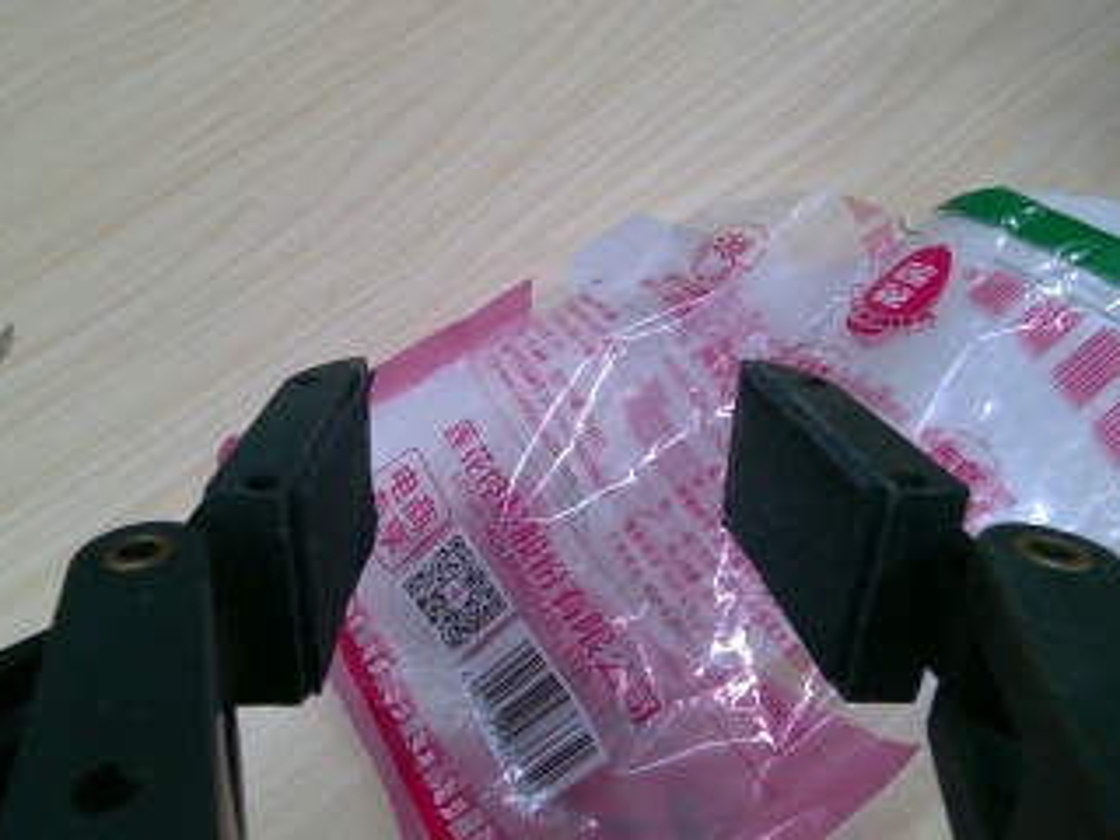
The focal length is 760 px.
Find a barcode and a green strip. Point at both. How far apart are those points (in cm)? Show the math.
Barcode: at (537, 729), depth ≈ 16.9 cm
Green strip: at (1114, 257), depth ≈ 16.9 cm
Gap in the image plane ≈ 16.7 cm
Depth gap = 16.9 − 16.9 = 0.0 cm
Straight-line distance = √(gap in the image plane² + depth gap²) = √(16.7² + 0.0²) = 16.7 cm
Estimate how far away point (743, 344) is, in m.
0.19
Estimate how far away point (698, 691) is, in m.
0.16
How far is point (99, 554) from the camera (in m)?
0.07
